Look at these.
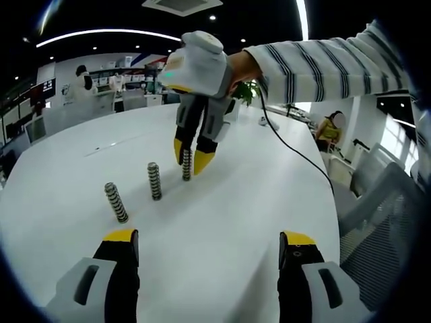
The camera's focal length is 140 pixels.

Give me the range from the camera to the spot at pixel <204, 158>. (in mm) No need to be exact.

About 210 mm from the camera.

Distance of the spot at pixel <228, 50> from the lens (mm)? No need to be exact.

Looks like 4135 mm.

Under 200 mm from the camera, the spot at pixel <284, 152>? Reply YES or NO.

NO

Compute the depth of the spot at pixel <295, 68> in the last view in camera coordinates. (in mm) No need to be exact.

Around 137 mm.

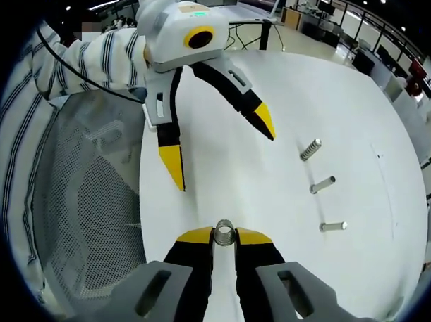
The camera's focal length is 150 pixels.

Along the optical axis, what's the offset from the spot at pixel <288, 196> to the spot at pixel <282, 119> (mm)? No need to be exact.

The gap is 65 mm.

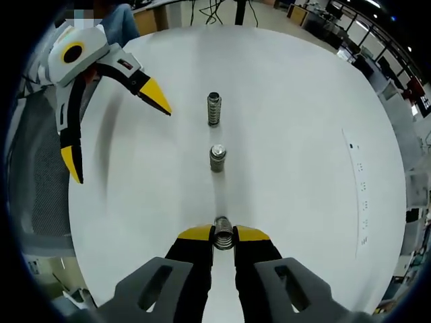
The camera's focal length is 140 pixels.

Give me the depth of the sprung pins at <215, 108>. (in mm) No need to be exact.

About 153 mm.

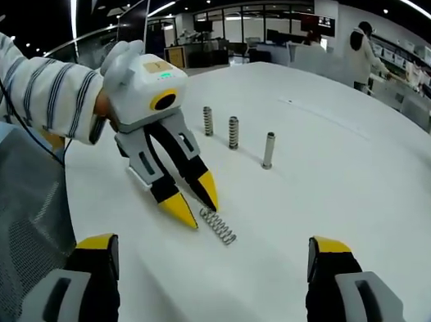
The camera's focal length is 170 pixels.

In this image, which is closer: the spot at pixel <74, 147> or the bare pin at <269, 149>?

That would be the bare pin at <269, 149>.

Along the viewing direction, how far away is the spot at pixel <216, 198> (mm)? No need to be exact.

The spot at pixel <216, 198> sits about 205 mm away.

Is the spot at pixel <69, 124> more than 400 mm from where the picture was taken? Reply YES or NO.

NO

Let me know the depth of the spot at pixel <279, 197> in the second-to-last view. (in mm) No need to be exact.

Maybe 172 mm.

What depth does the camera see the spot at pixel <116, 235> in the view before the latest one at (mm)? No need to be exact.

The camera is 143 mm from the spot at pixel <116, 235> in the view before the latest one.

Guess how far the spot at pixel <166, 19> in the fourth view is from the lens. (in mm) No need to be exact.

It's 4262 mm away.

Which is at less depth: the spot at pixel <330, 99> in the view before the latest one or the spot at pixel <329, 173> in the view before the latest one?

The spot at pixel <329, 173> in the view before the latest one is the nearer one.

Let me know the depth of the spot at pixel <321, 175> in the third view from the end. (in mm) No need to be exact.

I'd say 224 mm.

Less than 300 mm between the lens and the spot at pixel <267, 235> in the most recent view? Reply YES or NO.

YES

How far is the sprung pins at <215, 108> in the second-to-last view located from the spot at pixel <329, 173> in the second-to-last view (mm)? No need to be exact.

Around 202 mm, point to point.

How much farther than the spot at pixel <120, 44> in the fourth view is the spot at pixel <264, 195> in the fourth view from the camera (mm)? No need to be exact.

My estimate is 113 mm.

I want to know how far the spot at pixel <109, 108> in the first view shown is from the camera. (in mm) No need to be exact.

Its depth is about 1650 mm.

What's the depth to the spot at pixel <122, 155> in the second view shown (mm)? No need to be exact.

I'd say 260 mm.

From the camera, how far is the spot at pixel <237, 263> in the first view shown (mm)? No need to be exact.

Roughly 127 mm.

